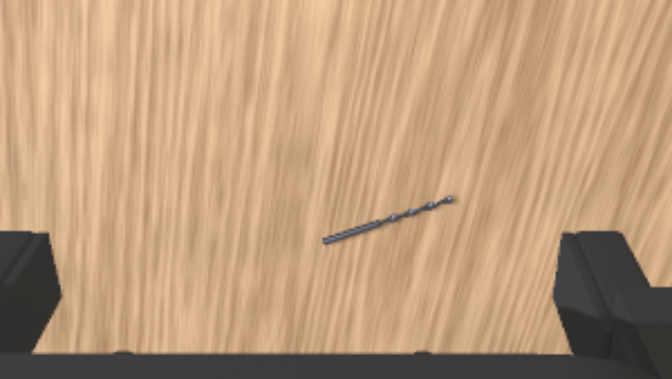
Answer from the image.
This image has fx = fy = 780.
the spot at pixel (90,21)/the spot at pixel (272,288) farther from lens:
the spot at pixel (272,288)
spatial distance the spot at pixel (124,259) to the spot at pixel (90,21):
4 inches
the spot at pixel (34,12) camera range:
11 inches
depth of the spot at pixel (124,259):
12 inches
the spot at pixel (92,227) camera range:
12 inches
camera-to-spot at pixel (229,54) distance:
11 inches
